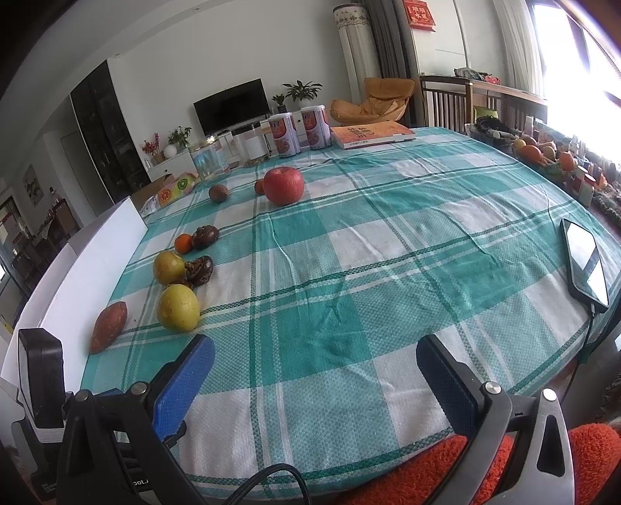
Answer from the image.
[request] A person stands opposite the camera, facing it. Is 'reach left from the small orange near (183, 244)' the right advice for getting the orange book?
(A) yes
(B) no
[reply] (A)
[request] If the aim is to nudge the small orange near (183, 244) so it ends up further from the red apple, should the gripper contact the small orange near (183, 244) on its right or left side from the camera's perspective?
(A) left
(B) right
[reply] (B)
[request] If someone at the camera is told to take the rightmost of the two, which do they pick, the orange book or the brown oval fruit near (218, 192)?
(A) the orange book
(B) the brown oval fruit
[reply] (A)
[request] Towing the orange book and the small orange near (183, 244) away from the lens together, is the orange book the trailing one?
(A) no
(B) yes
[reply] (A)
